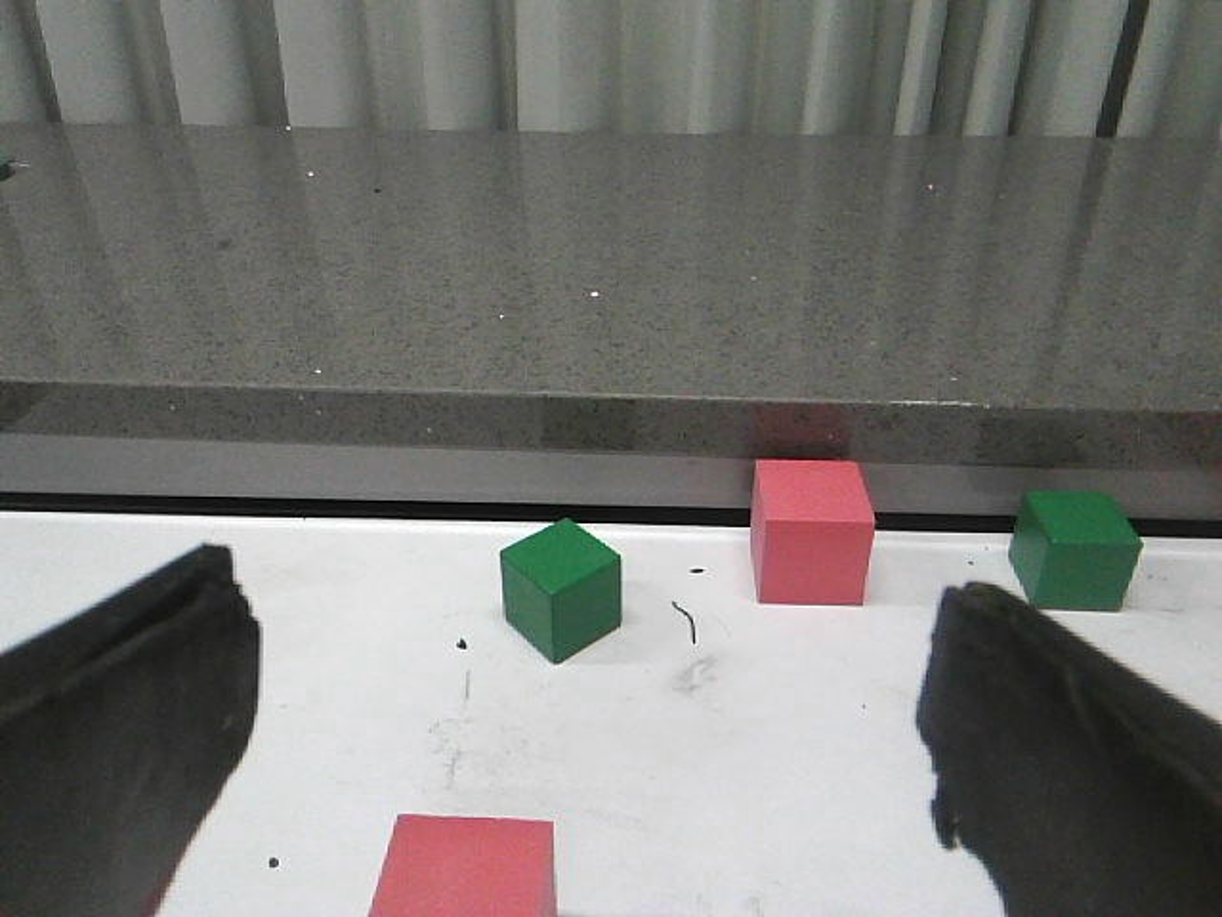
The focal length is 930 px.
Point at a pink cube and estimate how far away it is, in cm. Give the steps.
Location: (812, 511)
Edge pixels: (812, 461), (812, 602)
Apparent span = 602 - 461 = 141 px
True span: about 8.0 cm
Distance from the camera = focal length * true span / apparent span = 930 * 8.0 / 141 = 52.8 cm
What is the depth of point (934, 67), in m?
1.057
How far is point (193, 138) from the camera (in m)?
1.070
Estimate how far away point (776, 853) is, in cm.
40.3
